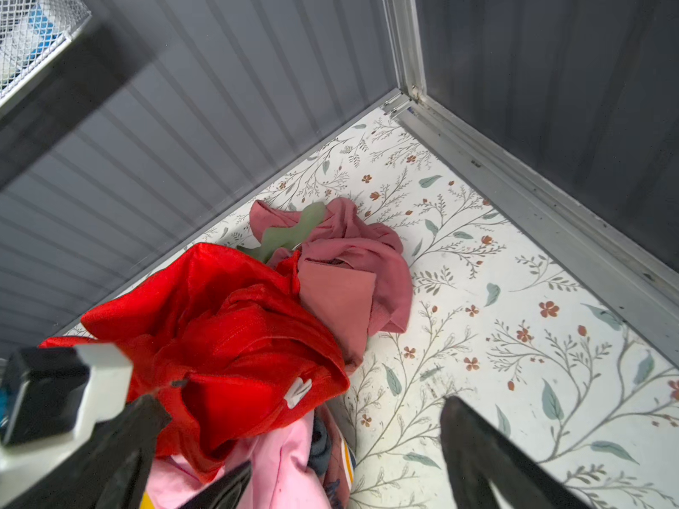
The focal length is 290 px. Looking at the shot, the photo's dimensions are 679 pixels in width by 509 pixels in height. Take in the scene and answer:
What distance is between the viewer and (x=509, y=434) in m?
0.294

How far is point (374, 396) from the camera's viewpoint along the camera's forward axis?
13.51 inches

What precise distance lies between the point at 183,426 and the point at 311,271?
18.5 centimetres

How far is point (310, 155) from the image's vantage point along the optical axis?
584mm

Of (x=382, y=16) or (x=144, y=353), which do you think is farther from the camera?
(x=382, y=16)

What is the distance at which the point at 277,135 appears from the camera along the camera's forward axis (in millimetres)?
559

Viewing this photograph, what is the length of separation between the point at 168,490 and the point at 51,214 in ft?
1.683

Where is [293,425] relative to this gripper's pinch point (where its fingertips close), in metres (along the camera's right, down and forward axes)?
(-0.028, 0.095, 0.162)

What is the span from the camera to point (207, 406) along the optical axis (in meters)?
0.216

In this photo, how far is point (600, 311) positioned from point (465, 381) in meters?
0.139

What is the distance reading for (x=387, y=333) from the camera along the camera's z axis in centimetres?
37.0

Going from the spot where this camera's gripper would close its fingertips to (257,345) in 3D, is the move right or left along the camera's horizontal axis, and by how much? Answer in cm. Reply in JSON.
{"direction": "left", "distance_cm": 6.3}

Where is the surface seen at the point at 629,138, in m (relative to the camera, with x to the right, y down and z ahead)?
(0.268, -0.103, 0.309)

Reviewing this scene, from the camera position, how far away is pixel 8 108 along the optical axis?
34.4cm

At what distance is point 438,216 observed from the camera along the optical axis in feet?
1.369

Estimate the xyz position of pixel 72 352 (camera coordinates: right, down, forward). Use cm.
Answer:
(-13.4, 4.6, 12.6)

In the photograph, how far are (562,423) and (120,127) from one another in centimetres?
66.7

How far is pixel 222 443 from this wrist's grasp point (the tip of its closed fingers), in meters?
0.180

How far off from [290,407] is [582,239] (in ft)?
1.206

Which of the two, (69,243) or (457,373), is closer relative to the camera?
(457,373)

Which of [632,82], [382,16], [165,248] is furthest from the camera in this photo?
[165,248]

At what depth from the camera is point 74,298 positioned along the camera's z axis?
24.00 inches

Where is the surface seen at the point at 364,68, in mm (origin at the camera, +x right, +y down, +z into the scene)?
(43, -331, 544)

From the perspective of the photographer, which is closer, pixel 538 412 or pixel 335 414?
pixel 538 412

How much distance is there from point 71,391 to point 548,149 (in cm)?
51.7

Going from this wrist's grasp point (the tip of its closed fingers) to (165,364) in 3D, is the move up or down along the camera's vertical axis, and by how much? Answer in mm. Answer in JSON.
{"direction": "down", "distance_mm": 35}

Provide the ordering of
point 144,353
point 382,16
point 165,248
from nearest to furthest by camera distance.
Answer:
point 144,353
point 382,16
point 165,248
